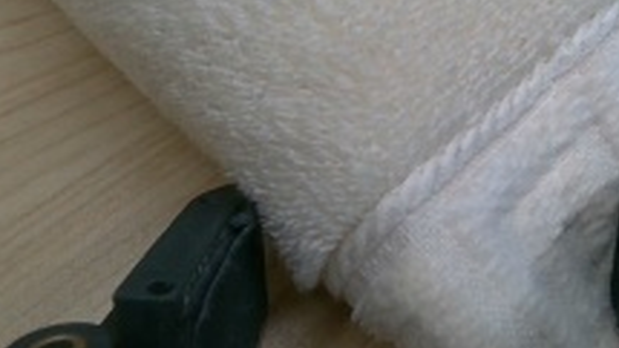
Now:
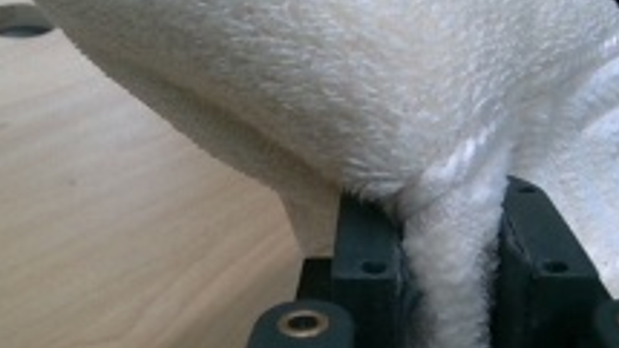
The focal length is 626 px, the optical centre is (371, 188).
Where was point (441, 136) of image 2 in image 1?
moved
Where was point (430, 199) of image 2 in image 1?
moved
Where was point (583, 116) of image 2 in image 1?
moved
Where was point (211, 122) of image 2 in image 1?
moved
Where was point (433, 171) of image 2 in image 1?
moved
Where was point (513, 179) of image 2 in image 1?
moved
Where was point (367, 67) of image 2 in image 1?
moved
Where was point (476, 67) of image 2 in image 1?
moved
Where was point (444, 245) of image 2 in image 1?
moved
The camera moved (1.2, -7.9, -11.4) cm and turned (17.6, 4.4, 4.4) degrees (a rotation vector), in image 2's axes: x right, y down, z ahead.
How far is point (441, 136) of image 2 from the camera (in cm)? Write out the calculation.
In image 1: it moved, so can't triangulate
Depth by eye: about 9.1 cm
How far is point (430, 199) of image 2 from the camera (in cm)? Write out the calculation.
In image 1: it moved, so can't triangulate
Depth by eye: about 9.0 cm
